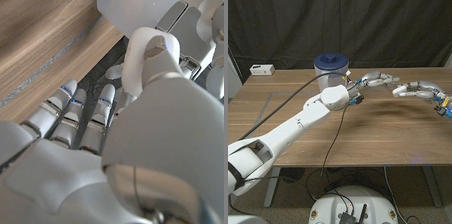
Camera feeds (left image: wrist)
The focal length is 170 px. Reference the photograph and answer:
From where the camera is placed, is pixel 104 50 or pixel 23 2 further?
pixel 104 50

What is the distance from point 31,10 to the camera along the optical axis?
0.249 m

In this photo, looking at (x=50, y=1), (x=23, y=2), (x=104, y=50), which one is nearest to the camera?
(x=23, y=2)

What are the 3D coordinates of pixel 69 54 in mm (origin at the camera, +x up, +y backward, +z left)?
(147, -455, 118)

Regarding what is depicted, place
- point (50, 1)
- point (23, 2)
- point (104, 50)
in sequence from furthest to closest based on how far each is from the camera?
point (104, 50) → point (50, 1) → point (23, 2)

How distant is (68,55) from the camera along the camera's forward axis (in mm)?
454

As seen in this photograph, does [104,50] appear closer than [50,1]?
No

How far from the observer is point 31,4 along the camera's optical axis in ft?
0.801

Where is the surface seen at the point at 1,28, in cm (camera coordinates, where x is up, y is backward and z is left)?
(10.8, -22.3, 15.4)

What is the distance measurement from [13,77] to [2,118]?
0.106 m

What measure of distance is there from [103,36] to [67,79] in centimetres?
20.5

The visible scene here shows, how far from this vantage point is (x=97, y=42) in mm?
591

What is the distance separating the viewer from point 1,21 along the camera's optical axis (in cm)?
21.7

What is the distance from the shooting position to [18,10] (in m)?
0.230

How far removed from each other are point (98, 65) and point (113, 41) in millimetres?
125

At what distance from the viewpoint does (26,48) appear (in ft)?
0.956

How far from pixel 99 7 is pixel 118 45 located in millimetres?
481

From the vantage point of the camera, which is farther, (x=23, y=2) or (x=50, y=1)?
(x=50, y=1)

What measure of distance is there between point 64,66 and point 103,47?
27.6 centimetres

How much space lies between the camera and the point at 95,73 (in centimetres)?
76.2

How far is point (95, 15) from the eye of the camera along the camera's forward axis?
450 mm

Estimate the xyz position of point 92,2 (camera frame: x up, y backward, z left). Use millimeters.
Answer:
(244, -401, 47)

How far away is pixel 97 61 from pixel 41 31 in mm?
447
